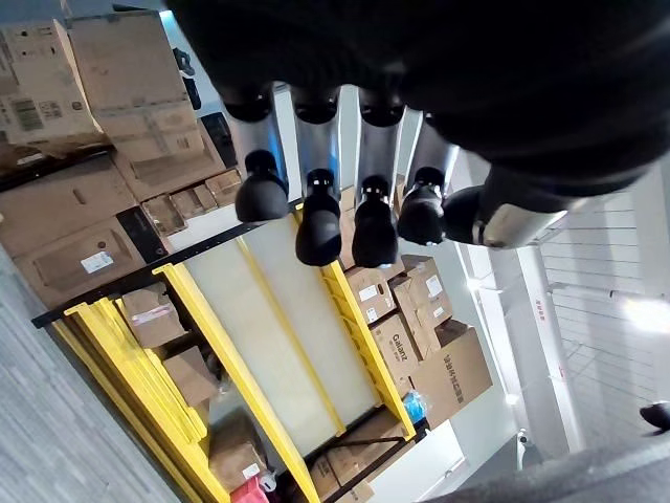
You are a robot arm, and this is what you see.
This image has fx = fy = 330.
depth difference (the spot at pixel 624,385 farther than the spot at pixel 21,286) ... 4 feet
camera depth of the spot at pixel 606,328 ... 8 feet
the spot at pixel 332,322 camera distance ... 7 feet
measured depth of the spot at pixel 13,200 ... 4 feet
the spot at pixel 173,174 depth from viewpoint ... 5 feet
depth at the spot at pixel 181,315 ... 5 feet
